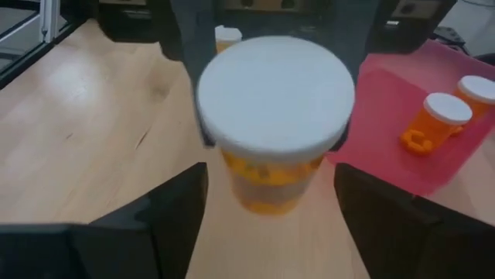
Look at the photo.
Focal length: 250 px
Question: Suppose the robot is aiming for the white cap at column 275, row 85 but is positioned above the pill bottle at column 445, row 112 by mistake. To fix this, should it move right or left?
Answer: left

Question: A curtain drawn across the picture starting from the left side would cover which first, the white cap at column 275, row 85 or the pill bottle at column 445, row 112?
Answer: the white cap

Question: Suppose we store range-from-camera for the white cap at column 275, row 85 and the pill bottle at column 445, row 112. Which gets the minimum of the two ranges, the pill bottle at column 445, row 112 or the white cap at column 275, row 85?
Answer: the white cap

